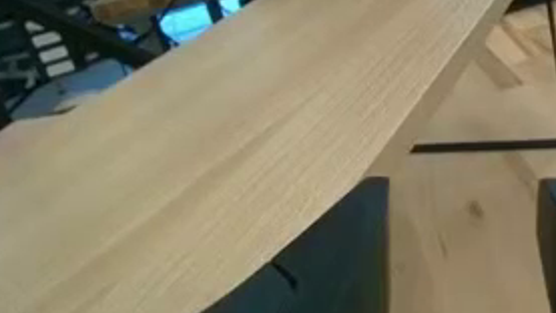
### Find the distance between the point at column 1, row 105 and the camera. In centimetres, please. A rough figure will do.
Approximately 79 cm.

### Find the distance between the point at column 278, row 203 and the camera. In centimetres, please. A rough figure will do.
Approximately 20 cm.

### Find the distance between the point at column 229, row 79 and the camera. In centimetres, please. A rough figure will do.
Approximately 34 cm.

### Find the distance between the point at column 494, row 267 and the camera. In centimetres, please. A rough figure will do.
Approximately 35 cm.

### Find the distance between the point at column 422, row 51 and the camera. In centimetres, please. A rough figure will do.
Approximately 28 cm.

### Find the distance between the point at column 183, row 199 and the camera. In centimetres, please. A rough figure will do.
Approximately 23 cm.

